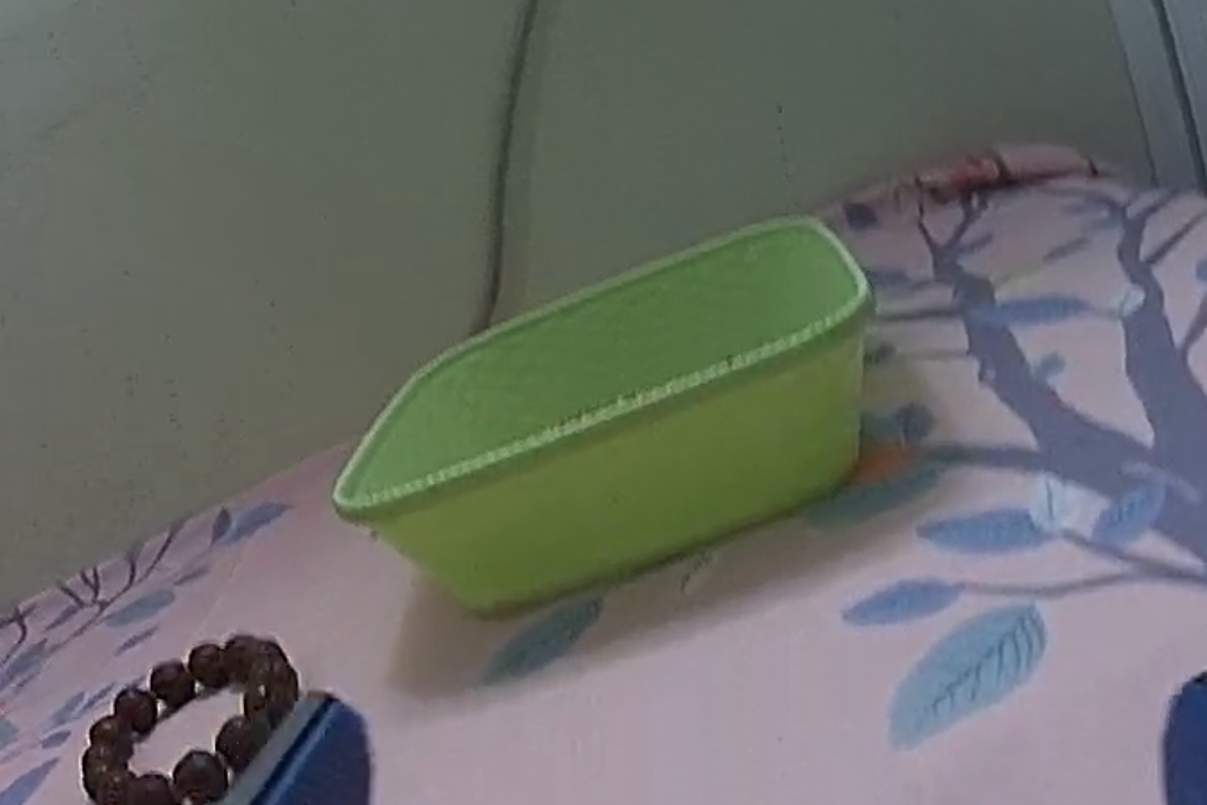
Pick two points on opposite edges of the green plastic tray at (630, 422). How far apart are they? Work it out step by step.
Actual size ≈ 15.1 cm
Edges: (367, 526), (863, 332)
Apparent size = √((863 − 367)² + (526 − 332)²) = 533 px
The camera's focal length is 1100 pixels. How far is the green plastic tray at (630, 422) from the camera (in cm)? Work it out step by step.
Distance = focal length × actual size ÷ apparent size = 1100 × 15.1 ÷ 533 = 31.2 cm
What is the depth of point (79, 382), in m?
0.51
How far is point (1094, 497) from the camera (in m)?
0.27
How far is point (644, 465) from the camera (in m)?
0.30
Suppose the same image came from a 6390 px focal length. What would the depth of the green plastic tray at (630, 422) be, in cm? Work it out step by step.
Distance = focal length × actual size ÷ apparent size = 6390 × 15.1 ÷ 533 = 181.0 cm
